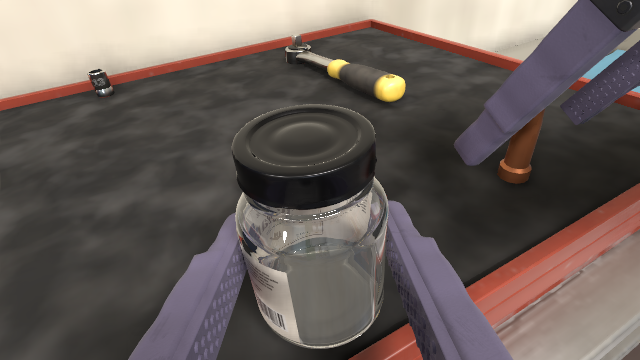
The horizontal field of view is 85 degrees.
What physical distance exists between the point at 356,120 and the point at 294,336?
9.0cm

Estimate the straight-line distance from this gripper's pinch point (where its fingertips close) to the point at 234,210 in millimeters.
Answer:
82

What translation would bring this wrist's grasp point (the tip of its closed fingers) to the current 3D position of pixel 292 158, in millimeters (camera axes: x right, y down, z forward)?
(-7, -27, -57)

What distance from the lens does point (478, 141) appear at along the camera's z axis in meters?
0.19

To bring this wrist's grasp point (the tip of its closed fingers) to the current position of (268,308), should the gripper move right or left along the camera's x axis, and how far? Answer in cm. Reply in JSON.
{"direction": "left", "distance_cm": 1.9}

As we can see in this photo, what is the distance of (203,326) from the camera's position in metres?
0.10

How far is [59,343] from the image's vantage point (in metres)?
0.16

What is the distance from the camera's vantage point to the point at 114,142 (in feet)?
1.04

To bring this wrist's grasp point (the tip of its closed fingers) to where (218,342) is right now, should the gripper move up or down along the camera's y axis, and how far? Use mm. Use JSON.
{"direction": "down", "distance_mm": 28}

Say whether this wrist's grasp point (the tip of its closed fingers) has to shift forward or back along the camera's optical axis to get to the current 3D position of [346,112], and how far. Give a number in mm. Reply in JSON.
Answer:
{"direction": "back", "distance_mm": 37}

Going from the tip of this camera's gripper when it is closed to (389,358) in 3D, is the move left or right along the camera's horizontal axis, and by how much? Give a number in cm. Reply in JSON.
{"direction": "right", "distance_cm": 2.9}

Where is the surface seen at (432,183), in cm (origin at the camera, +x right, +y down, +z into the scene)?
(7.5, 0.2, 23.6)

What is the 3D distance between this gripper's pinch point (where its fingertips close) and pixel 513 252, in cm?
10.7

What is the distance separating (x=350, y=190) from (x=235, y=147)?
0.04 metres

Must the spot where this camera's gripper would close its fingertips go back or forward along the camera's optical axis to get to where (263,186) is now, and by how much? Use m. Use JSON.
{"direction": "back", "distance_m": 0.061}

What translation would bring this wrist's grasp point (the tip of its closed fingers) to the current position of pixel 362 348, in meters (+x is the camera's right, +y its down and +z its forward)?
(0.020, 0.051, -0.017)

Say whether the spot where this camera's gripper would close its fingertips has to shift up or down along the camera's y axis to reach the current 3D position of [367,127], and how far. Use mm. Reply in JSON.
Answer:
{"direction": "up", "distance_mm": 38}

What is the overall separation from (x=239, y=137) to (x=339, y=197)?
4.1cm

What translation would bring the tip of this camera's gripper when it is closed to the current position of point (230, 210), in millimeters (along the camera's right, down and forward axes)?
(-56, 0, 62)

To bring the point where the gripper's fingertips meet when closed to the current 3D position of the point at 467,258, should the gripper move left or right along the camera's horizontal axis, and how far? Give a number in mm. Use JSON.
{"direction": "right", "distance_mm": 79}
